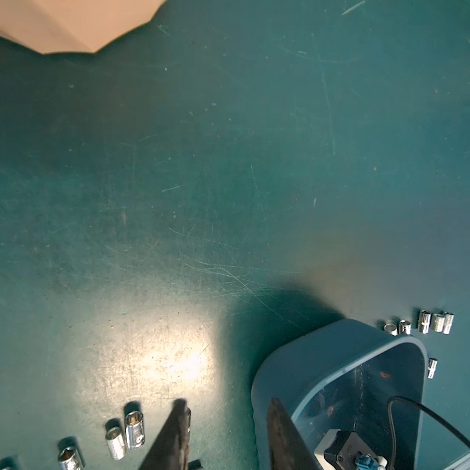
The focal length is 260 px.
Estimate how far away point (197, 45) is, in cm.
16.3
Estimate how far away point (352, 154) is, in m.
0.233
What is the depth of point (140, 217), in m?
0.171
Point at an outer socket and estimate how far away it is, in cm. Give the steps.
Pixel: (134, 418)
Endpoints: (134, 411), (135, 448)
Span in the image = √((135 - 134)² + (448 - 411)²) = 37 px
True span ≈ 2.9 cm
Distance = focal length · true span / span in the image = 260 · 2.9 / 37 = 20.4 cm
